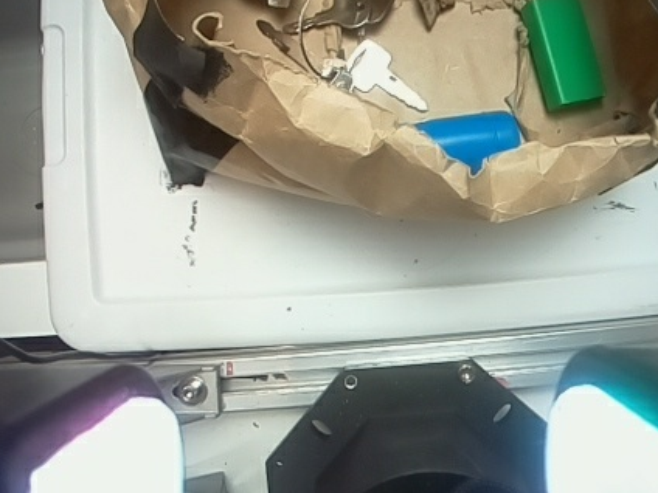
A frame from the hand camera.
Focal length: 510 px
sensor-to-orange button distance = can't see any orange button
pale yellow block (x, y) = no pale yellow block visible
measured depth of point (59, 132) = 29 cm
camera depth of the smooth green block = 26 cm
